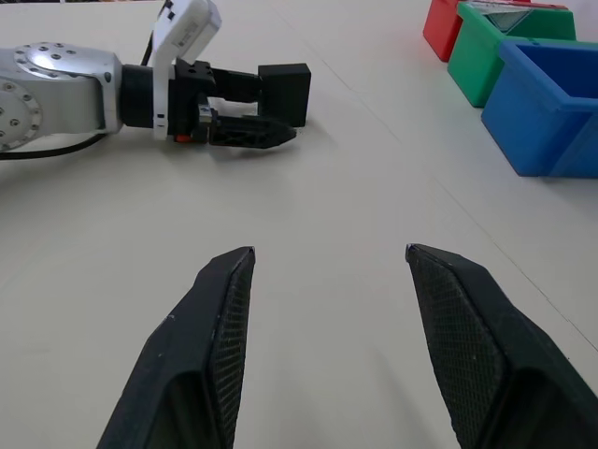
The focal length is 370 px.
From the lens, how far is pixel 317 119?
1.227ft

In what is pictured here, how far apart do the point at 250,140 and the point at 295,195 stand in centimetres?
6.3

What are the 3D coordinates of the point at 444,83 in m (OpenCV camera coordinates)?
(0.187, -0.175, 0.457)

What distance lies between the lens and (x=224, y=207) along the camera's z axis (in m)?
0.279

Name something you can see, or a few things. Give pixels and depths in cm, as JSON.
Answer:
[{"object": "box", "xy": [285, 89], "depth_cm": 32.4}]

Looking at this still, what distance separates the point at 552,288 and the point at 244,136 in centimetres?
25.6

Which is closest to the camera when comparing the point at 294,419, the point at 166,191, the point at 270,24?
the point at 294,419

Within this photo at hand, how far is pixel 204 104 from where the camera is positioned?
285 millimetres

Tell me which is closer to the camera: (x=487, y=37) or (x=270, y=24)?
(x=487, y=37)

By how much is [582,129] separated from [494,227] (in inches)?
4.25

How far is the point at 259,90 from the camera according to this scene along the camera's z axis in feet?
1.079

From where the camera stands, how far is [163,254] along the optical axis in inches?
9.63

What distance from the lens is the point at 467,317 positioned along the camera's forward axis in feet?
0.224

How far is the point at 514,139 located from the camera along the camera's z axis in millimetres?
344

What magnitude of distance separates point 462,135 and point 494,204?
0.104 metres

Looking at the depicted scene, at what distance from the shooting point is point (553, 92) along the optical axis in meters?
0.286

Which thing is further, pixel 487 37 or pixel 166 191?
pixel 487 37

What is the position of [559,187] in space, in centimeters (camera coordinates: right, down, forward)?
(24.3, -3.3, 33.6)
